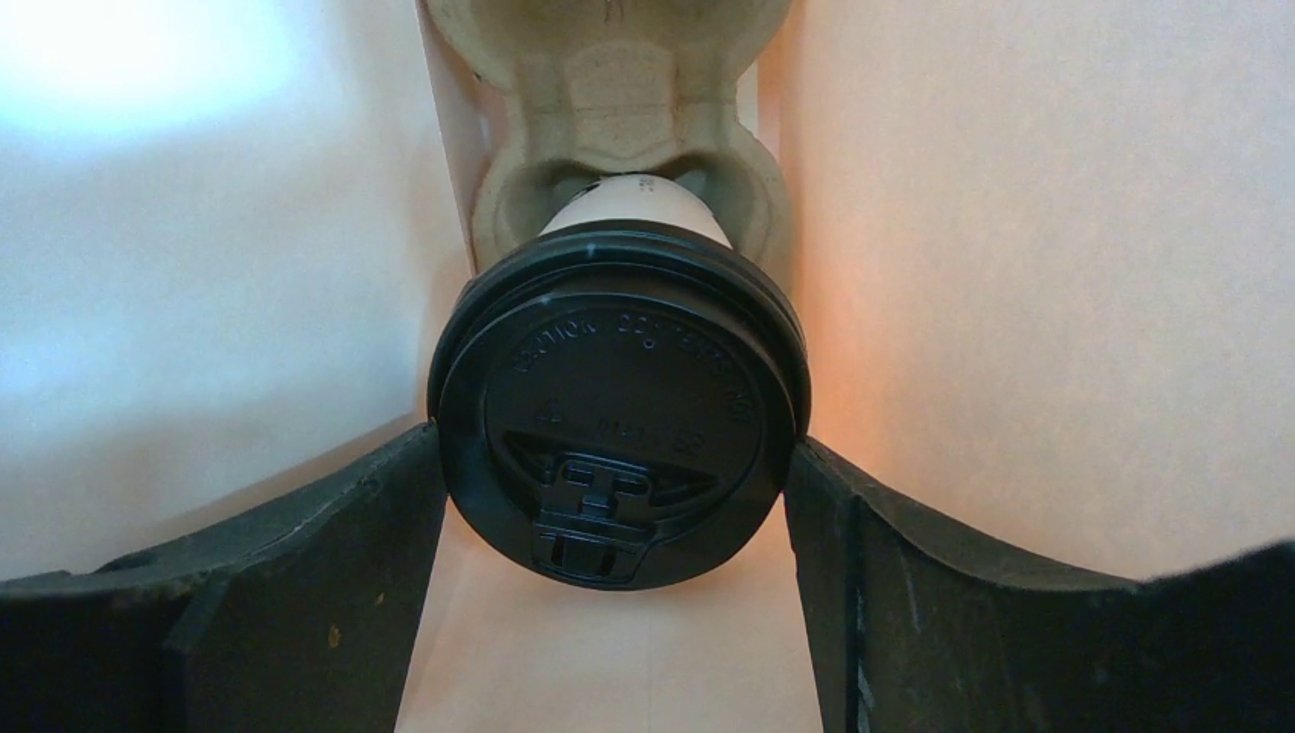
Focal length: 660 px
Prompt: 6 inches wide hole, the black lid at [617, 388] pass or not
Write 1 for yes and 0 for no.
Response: 1

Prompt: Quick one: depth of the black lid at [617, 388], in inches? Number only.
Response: 5.1

